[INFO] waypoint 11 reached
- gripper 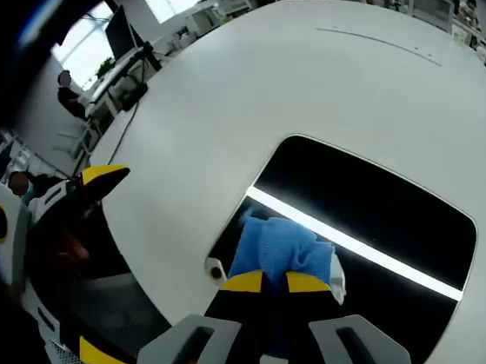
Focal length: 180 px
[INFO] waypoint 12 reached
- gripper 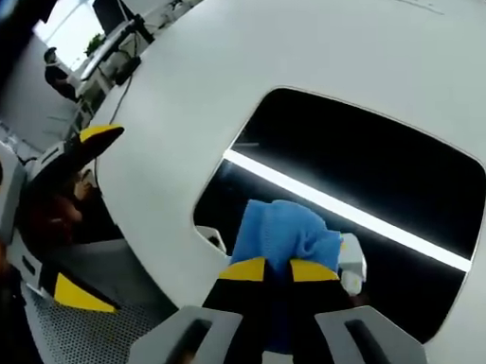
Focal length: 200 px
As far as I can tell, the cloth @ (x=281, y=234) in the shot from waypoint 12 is 10.9 centimetres from the camera.
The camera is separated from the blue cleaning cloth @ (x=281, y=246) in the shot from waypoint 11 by 10.6 centimetres.
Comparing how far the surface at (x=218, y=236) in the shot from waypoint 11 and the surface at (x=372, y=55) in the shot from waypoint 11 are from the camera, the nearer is the surface at (x=218, y=236) in the shot from waypoint 11.
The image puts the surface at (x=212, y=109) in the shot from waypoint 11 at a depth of 25.1 centimetres.
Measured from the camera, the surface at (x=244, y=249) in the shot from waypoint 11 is 12.2 centimetres away.
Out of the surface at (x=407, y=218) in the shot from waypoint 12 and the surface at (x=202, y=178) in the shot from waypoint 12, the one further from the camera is the surface at (x=202, y=178) in the shot from waypoint 12.
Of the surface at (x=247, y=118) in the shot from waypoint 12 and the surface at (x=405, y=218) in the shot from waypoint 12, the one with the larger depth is the surface at (x=247, y=118) in the shot from waypoint 12.
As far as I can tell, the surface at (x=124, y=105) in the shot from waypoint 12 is 36.0 centimetres from the camera.
